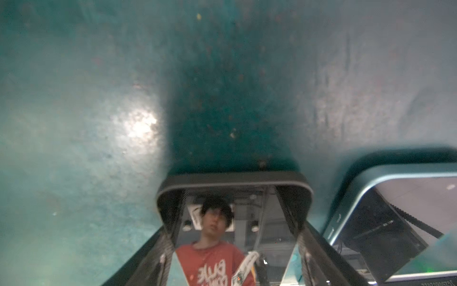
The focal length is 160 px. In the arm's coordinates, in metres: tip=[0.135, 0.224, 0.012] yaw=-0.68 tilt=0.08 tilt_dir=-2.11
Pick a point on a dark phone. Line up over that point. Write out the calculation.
Dark phone: pixel (235, 183)
Spot straight below the gripper: (233, 224)
Gap right in the image ~ 0.001 m
Gap up in the image ~ 0.040 m
Image right, in the arm's axes = (cos(yaw), sin(yaw)) = (cos(-0.68), sin(-0.68)) = (0.778, -0.629)
Image up, in the arm's axes = (-sin(yaw), cos(yaw)) = (0.629, 0.778)
Move = gap right * image right + gap up * image up = 0.001 * (0.778, -0.629) + 0.040 * (0.629, 0.778) = (0.026, 0.030) m
New position = tip + move = (0.135, 0.224) + (0.026, 0.030) = (0.161, 0.254) m
Length of the move = sqrt(0.026**2 + 0.030**2) = 0.040 m
Lined up before moving (within 0.02 m)? 0.040 >= 0.02, so no
